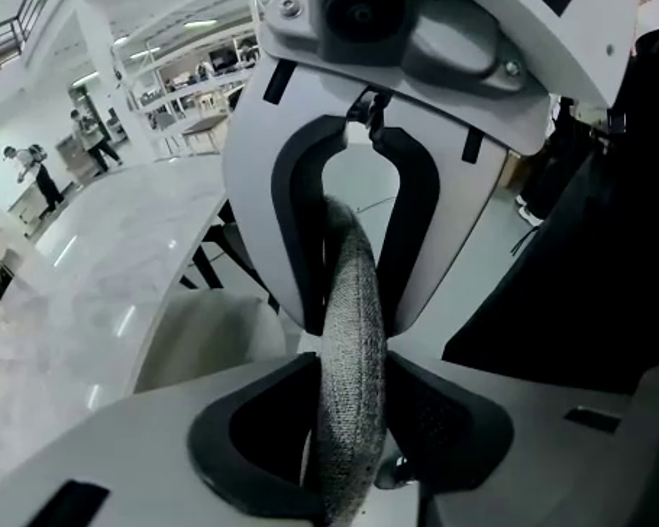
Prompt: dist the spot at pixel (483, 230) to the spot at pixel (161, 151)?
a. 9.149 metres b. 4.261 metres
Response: b

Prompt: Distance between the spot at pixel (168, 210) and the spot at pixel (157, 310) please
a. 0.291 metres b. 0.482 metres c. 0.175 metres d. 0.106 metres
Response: c

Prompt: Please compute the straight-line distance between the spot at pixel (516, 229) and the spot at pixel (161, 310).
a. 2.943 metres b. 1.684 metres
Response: b

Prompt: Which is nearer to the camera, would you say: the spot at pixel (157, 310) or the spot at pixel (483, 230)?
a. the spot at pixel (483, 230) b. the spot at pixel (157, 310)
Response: b

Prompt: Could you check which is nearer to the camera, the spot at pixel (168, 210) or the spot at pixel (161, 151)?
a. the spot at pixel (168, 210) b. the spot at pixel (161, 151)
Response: a

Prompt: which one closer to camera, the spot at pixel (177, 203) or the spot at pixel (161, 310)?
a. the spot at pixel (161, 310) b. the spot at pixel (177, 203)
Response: a

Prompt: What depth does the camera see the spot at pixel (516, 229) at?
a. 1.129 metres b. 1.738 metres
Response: a

